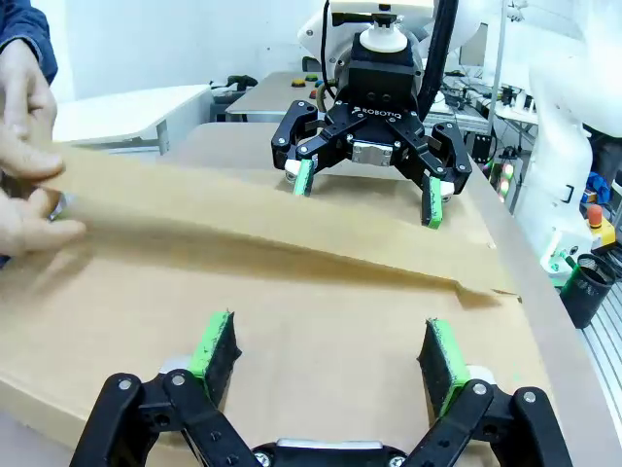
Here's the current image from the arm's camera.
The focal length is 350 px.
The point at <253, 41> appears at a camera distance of 122 inches.
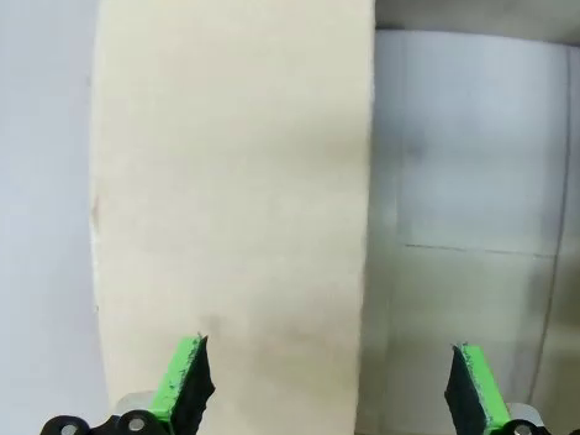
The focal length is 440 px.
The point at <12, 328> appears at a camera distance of 13 inches.
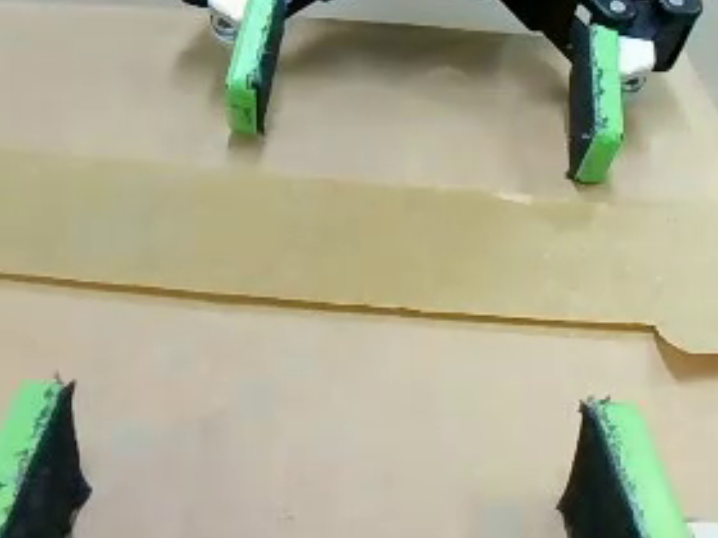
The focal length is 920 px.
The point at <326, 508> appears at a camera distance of 6 inches.
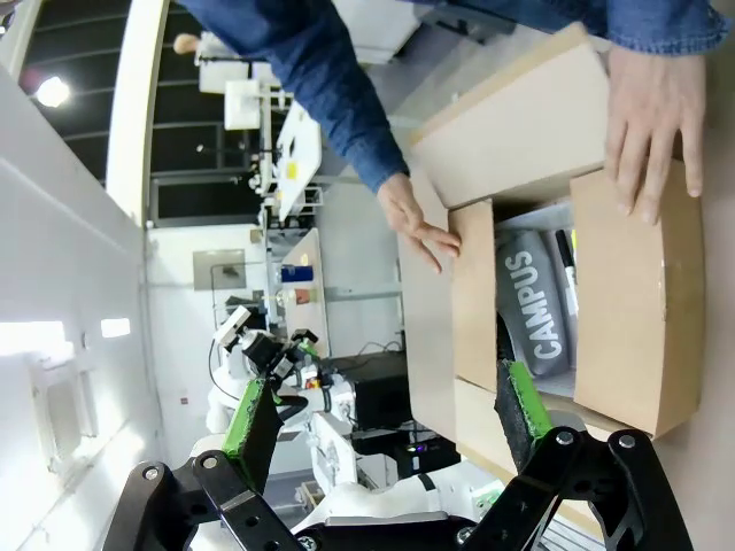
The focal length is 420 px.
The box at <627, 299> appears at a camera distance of 12 inches.
